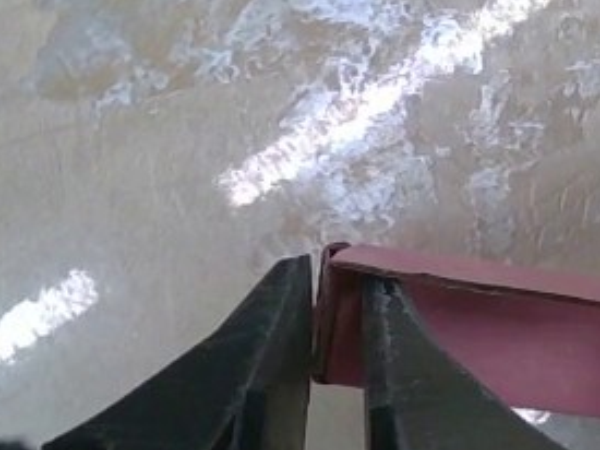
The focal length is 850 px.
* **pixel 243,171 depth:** 0.237 m.
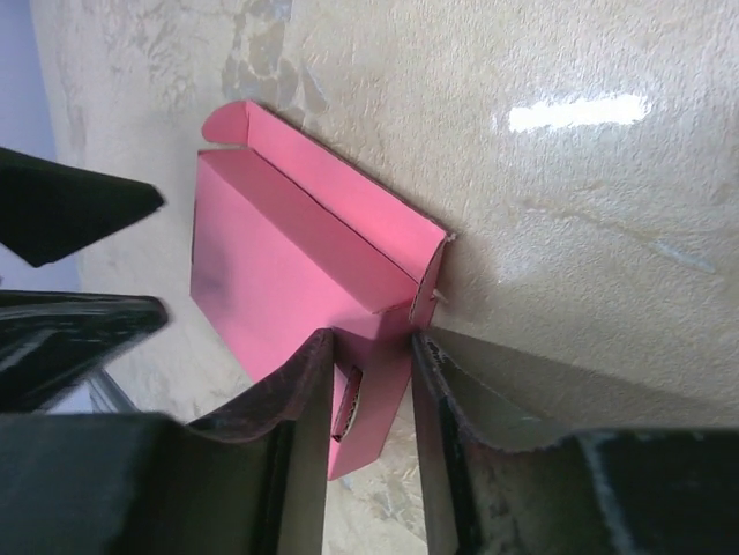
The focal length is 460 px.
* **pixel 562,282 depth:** 0.114 m.
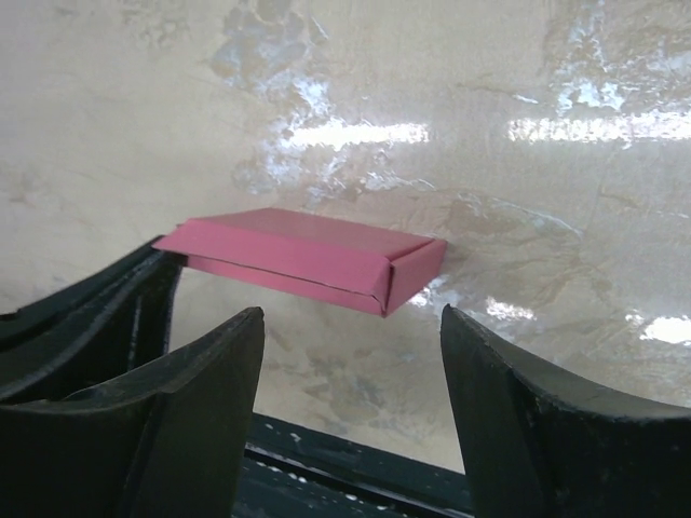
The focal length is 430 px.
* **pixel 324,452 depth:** 0.316 m.
